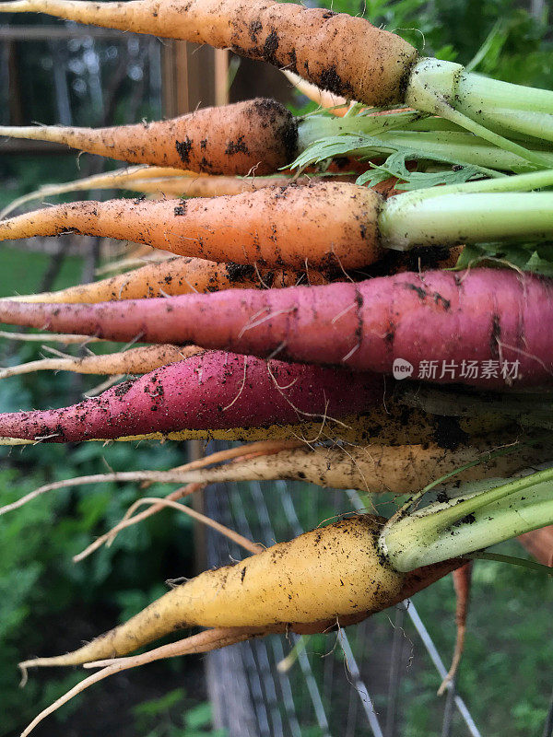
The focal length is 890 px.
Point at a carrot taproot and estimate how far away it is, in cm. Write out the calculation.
Position in the image: (328, 467)
Opposite edges: (0, 508), (549, 452)
Span in the image = sqrt((549 - 0)^2 + (508 - 452)^2) = 552 px
Physical span: about 20.1 cm
Distance = focal length * physical span / span in the image = 890 * 20.1 / 552 = 32.4 cm
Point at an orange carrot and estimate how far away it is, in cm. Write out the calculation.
Position in the image: (460, 619)
Opposite edges: (441, 695), (469, 560)
Span in the image = sqrt((469 - 441)^2 + (695 - 560)^2) = 138 px
Physical span: about 5.5 cm
Distance = focal length * physical span / span in the image = 890 * 5.5 / 138 = 35.5 cm
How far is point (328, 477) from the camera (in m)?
0.331
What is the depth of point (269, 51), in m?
0.314
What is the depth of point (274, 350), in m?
0.266
